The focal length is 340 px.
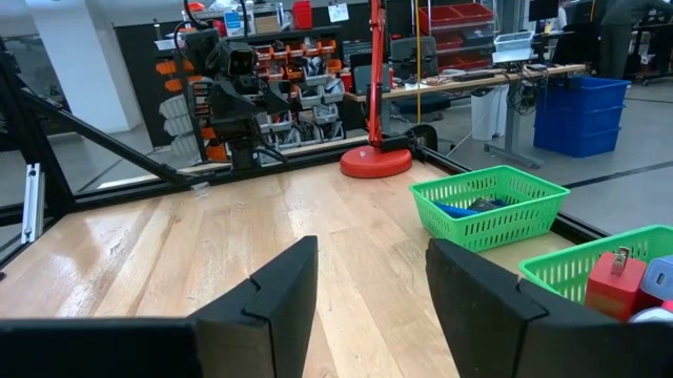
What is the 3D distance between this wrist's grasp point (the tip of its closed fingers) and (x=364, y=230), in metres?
0.362

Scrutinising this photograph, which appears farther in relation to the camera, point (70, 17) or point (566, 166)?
point (70, 17)

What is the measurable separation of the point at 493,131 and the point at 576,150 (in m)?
0.810

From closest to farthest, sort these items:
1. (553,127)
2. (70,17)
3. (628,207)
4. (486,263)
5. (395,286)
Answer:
(486,263) < (395,286) < (628,207) < (553,127) < (70,17)

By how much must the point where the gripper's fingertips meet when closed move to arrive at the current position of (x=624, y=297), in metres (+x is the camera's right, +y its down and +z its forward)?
(0.185, 0.054, 0.120)

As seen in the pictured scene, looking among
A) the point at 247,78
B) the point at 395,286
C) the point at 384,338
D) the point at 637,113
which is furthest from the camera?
the point at 637,113

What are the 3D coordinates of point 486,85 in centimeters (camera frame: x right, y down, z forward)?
(107.0, -76.6, 243.8)

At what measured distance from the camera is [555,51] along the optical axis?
175.84 inches

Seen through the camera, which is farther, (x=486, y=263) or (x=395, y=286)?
(x=395, y=286)

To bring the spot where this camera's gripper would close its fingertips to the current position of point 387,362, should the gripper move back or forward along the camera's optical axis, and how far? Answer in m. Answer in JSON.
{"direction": "forward", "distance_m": 0.169}

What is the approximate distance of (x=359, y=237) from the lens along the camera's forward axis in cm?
45.3

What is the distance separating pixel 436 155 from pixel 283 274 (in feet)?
2.073

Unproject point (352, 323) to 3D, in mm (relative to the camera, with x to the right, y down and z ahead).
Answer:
(14, 126, 323)

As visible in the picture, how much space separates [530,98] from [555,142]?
451 millimetres

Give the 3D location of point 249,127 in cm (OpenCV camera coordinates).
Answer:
(-17.9, -13.0, 68.9)

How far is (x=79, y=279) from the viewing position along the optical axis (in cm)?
43.7

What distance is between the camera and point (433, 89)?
2331 millimetres

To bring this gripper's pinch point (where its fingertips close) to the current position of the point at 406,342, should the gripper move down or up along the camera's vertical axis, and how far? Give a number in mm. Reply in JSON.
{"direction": "down", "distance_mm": 114}

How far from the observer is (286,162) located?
2.441 ft

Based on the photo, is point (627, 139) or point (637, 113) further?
point (637, 113)

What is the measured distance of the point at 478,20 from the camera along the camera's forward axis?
15.617 ft

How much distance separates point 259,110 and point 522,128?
3.666 m

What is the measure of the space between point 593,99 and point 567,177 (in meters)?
0.713

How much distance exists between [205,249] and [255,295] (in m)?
0.443

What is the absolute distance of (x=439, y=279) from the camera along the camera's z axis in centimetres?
9.4

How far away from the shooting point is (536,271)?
27.1cm

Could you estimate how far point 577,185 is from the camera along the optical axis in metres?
2.366
